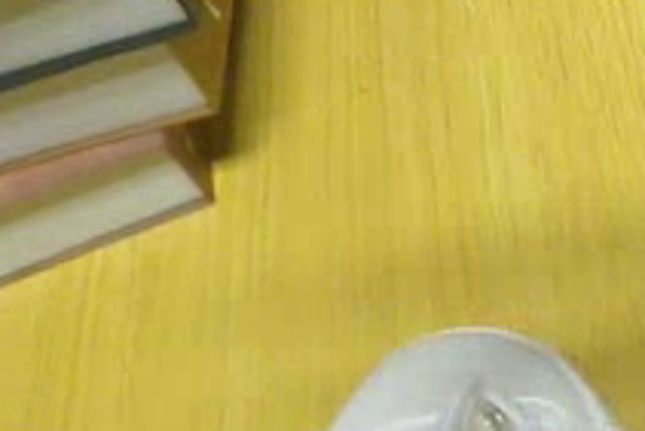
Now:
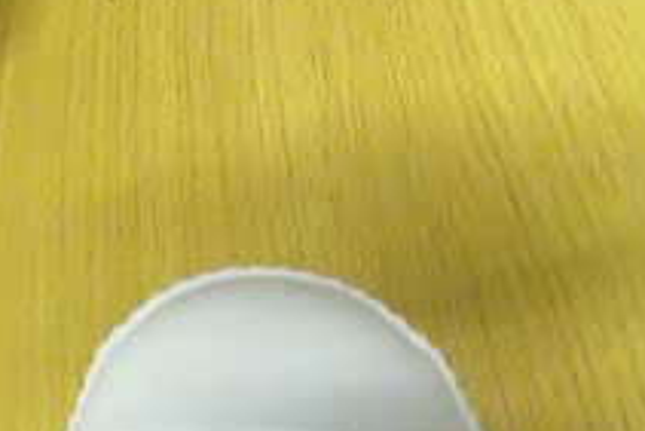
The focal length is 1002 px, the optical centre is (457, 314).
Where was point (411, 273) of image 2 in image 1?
[611, 337]
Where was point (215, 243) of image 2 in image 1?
[457, 306]
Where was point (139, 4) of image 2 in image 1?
[386, 97]
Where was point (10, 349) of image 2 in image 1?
[287, 389]
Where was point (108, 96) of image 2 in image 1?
[364, 179]
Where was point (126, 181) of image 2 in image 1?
[383, 254]
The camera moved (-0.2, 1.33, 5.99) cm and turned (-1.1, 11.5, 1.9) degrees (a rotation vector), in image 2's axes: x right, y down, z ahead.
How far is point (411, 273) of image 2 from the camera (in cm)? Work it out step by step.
In image 1: (611, 337)
Lens distortion: too large to triangulate
Estimated depth: about 22.3 cm
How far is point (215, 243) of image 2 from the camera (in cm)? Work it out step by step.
In image 1: (457, 306)
Lens distortion: too large to triangulate
Estimated depth: about 23.4 cm
